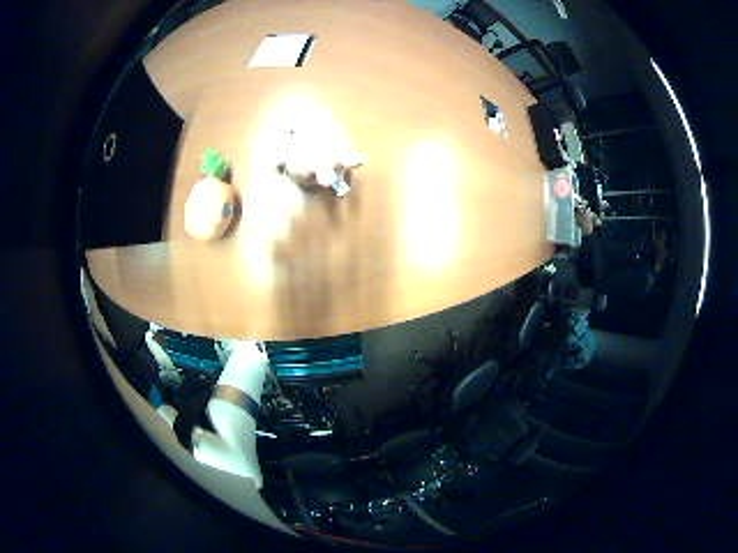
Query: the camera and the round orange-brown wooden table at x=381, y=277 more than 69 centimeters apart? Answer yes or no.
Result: No
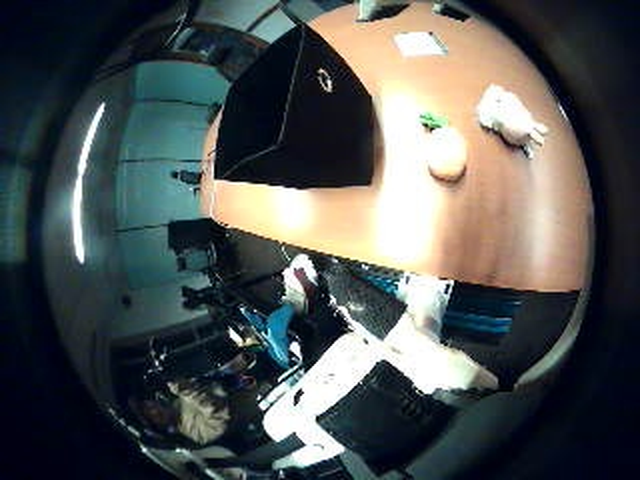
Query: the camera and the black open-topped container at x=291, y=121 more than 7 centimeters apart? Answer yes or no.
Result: Yes
